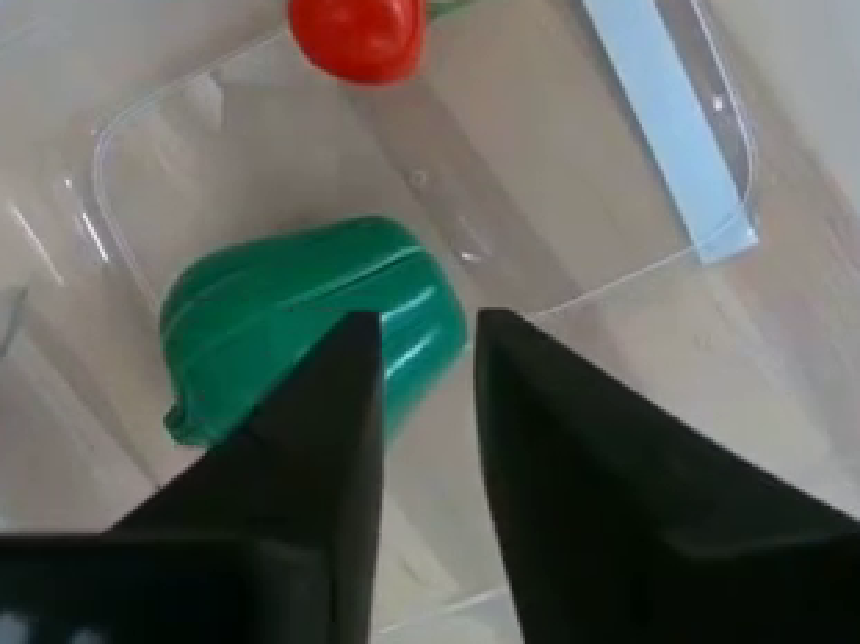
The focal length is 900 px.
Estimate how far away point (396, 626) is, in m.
0.215
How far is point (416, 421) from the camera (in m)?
0.204
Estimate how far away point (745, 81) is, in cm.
18.3
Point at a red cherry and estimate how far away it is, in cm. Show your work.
Position in the image: (358, 9)
Endpoints: (288, 13), (427, 13)
Apparent size = 427 - 288 = 139 px
Actual size ~ 2.5 cm
Distance from the camera = focal length * actual size / apparent size = 900 * 2.5 / 139 = 16.2 cm
